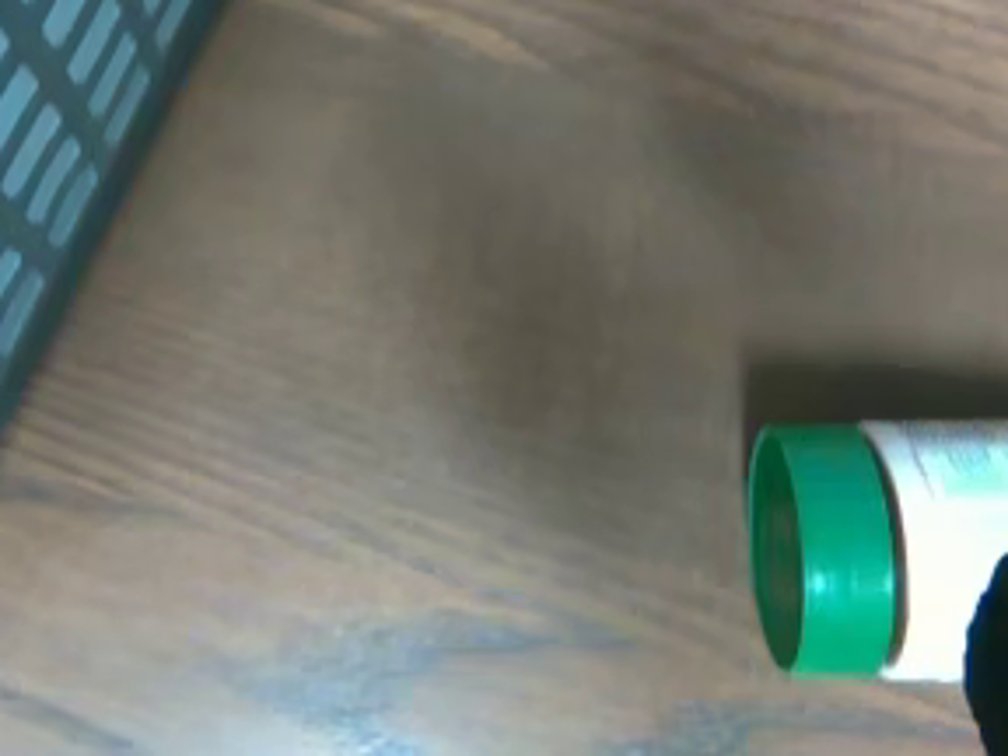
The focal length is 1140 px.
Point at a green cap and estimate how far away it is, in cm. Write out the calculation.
Pixel: (820, 519)
Edges: (824, 428), (824, 673)
Apparent span = 673 - 428 = 245 px
True span ≈ 6.0 cm
Distance from the camera = focal length × true span / apparent span = 1140 × 6.0 / 245 = 27.9 cm
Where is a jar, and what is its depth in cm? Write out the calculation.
Pixel: (890, 505)
Edges: (945, 425), (945, 680)
Apparent span = 680 - 425 = 255 px
True span ≈ 6.2 cm
Distance from the camera = focal length × true span / apparent span = 1140 × 6.2 / 255 = 27.7 cm
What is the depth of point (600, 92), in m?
0.402
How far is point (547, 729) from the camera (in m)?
0.332
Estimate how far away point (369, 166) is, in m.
0.398
